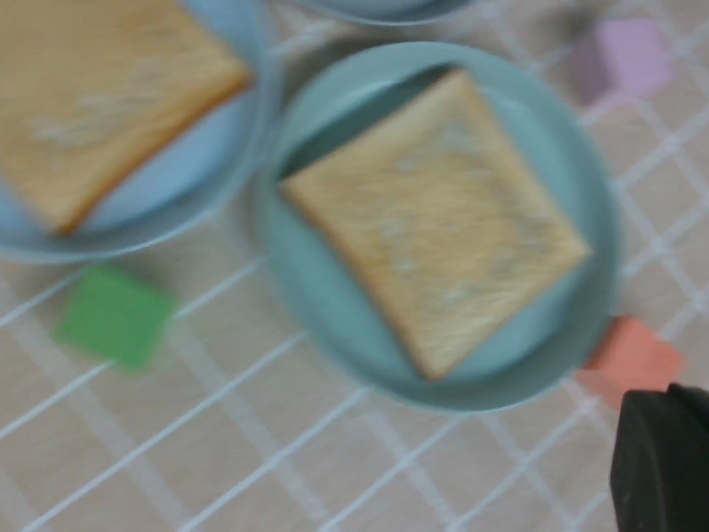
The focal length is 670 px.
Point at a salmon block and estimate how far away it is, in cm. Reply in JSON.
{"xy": [629, 359], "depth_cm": 32.7}
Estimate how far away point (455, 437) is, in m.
0.333
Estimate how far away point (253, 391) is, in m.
0.310
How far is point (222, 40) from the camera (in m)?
0.325
